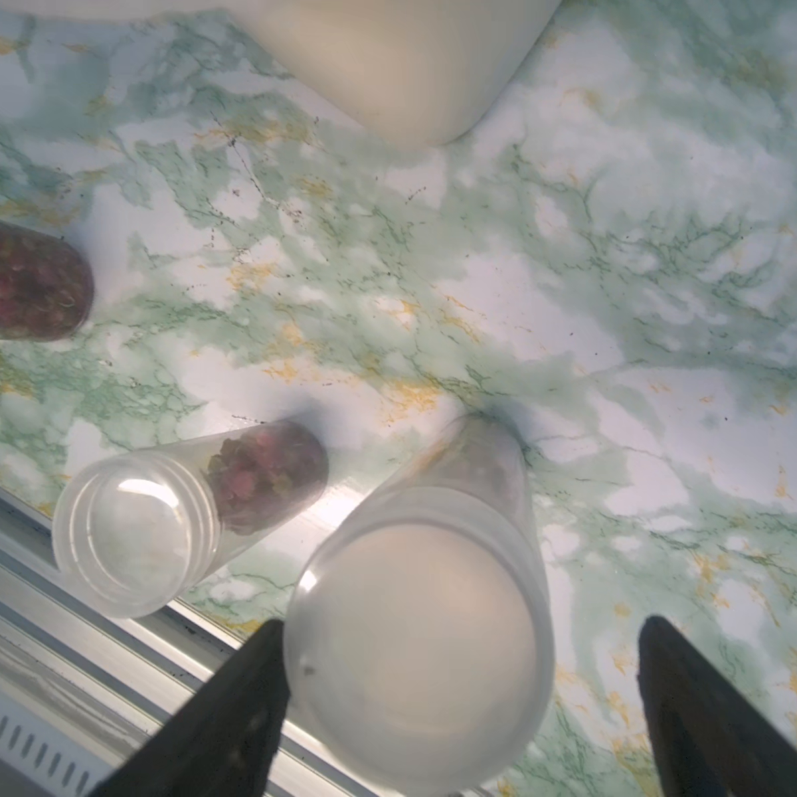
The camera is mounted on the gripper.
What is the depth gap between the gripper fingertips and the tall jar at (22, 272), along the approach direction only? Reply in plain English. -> The forward offset of the tall jar at (22, 272) from the gripper's fingertips along the gripper's pointing direction is 17.6 centimetres.
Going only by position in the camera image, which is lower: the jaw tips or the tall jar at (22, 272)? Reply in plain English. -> In the camera image, the jaw tips appear lower than the tall jar at (22, 272).
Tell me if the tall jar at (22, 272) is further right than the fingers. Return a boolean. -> False
